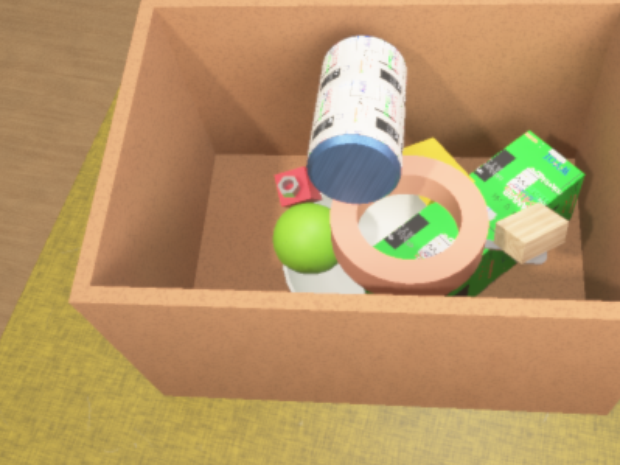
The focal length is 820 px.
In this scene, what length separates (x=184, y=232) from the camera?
736mm

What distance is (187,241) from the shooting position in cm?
74.6

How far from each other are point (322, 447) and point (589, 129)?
0.359m

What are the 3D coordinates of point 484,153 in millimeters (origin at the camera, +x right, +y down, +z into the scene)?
(170, -77, 787)

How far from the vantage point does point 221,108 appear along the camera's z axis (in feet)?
2.491

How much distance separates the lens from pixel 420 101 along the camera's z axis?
28.42 inches

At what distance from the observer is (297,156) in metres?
0.822

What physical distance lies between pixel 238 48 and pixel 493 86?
0.718ft

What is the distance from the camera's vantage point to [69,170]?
173.1 centimetres

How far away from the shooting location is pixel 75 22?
1919 mm

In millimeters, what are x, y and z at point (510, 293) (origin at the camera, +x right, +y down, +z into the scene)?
(180, 54, 728)

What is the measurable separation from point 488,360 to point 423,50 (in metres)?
0.256

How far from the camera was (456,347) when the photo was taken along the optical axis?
1.812 feet
